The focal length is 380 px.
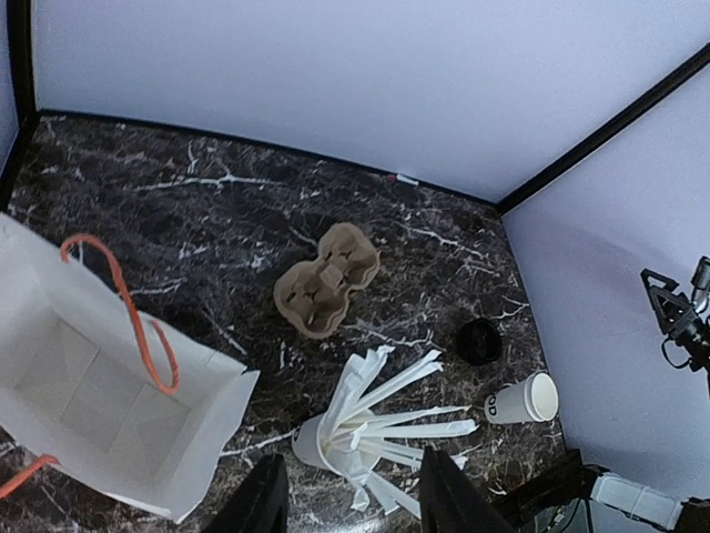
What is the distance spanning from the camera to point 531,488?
0.639m

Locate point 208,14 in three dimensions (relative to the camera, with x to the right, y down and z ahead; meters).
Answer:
(-0.198, -0.364, 0.441)

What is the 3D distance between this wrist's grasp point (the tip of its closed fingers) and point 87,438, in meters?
0.423

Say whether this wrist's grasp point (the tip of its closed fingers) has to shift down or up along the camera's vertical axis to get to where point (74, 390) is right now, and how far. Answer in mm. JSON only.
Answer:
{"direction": "down", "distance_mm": 92}

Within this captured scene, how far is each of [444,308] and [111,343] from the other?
589mm

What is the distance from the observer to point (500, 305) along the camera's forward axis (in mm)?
840

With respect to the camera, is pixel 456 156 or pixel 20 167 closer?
pixel 20 167

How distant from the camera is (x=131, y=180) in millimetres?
515

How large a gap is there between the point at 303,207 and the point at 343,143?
7.42 inches

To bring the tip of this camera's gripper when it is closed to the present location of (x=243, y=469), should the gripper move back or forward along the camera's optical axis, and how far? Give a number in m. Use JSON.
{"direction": "forward", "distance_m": 0.335}

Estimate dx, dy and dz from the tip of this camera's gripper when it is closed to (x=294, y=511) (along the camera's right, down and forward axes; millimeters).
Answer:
(-70, 268, 339)

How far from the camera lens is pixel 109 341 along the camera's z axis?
35.1cm

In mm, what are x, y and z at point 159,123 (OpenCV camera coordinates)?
(-328, -254, 583)

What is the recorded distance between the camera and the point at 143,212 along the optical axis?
50.6 centimetres

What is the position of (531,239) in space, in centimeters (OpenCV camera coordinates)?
(53.1, -8.2, 99.6)

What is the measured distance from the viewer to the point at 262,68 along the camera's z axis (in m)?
0.552

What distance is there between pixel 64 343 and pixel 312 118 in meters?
0.559

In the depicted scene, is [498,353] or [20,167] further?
[498,353]

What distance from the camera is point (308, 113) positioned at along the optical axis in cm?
66.8

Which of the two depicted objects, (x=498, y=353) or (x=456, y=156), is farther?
(x=456, y=156)

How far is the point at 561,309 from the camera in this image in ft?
2.941

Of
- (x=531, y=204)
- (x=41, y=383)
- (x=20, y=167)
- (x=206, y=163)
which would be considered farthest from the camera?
(x=531, y=204)

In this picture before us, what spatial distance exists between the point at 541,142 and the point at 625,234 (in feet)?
1.022

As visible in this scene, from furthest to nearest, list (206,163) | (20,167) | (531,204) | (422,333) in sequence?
(531,204)
(422,333)
(206,163)
(20,167)

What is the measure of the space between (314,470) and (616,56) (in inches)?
37.64

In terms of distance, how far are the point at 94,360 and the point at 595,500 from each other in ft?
2.801

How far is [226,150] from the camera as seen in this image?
632 mm
